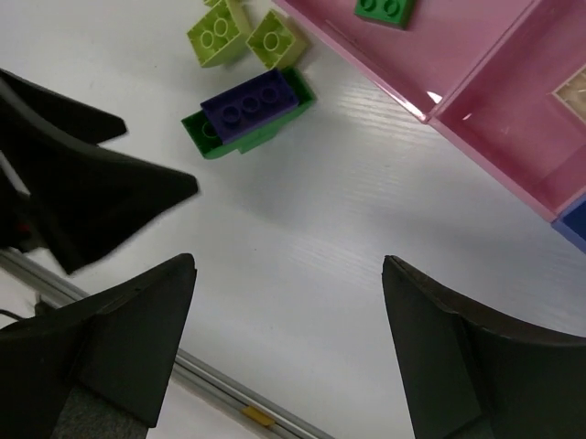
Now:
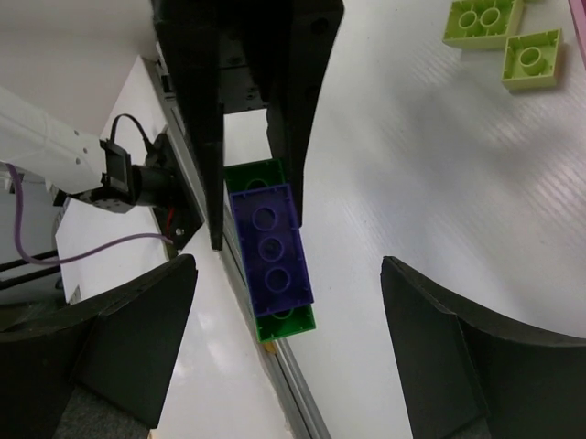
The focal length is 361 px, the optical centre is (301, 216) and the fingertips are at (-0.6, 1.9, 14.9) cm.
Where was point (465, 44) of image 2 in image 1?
[220, 58]
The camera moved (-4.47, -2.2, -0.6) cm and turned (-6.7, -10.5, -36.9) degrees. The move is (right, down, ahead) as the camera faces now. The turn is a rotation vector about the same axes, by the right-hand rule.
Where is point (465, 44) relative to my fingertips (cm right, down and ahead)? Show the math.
Same point in image 1: (220, 58)
Lens distortion: small
Corrected for the turn = (220, 58) rotated by (6.7, 10.5, 36.9) degrees = (411, 10)
Disparity in x = 411 − 465 = -54 px
Pixels from centre = 411 − 301 = 110 px
Depth = (focal length × move right − pixels from centre × move ahead) ÷ disparity = (361 × (-4.47) − 110 × (-0.6)) ÷ (-54) = (-1613.67 − (-66)) ÷ (-54) = -1547.67 ÷ (-54) = 28.7 cm
Right of the camera ≈ 13.3 cm
Down from the camera ≈ -13.9 cm
From the fingertips = (right, down, depth) − fingertips = (13.3, -13.9, 28.7) − (-0.6, 1.9, 14.9) = (13.9, -15.8, 13.8) cm
Between the fingers? no
